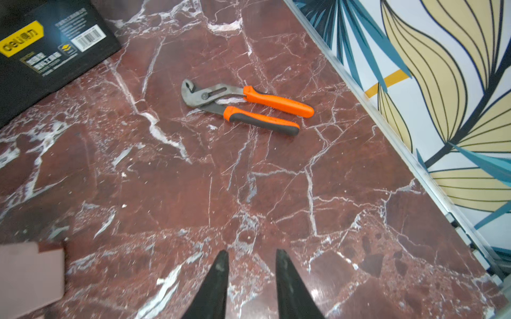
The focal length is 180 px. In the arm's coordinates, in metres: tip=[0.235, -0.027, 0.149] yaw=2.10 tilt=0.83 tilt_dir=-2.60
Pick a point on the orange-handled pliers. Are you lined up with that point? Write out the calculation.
Orange-handled pliers: at (201, 99)
Where the gripper would land if it went straight down: (252, 243)
Error right in the image ≈ -0.079 m
Error up in the image ≈ 0.184 m
Image right, in the arm's axes = (cos(yaw), sin(yaw)) = (cos(2.10), sin(2.10)) = (-0.505, 0.863)
Image up, in the arm's axes = (-sin(yaw), cos(yaw)) = (-0.863, -0.505)
Move = error right × image right + error up × image up = -0.079 × (-0.505, 0.863) + 0.184 × (-0.863, -0.505) = (-0.119, -0.161) m
Target = tip + move = (0.235, -0.027) + (-0.119, -0.161) = (0.116, -0.188) m
Length of the move = √((-0.119)² + (-0.161)²) = 0.200 m
Lined up (within 0.02 m)? 0.200 ≥ 0.02, so no
